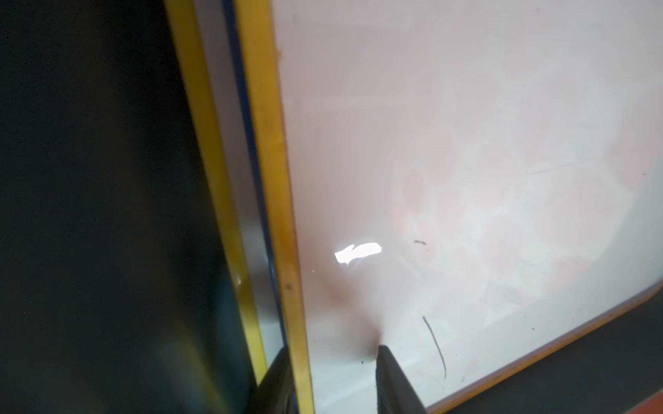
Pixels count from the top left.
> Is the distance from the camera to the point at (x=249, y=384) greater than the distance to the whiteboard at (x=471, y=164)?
Yes
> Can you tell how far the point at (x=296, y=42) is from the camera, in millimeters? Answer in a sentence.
The point at (x=296, y=42) is at a depth of 52 millimeters.
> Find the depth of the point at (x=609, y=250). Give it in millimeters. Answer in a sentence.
The depth of the point at (x=609, y=250) is 112 millimeters.
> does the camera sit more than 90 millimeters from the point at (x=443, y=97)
No
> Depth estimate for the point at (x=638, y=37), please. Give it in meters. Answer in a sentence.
Measured from the camera, the point at (x=638, y=37) is 0.072 meters away.
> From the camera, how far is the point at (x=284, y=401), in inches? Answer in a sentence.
The point at (x=284, y=401) appears at a camera distance of 3.0 inches.
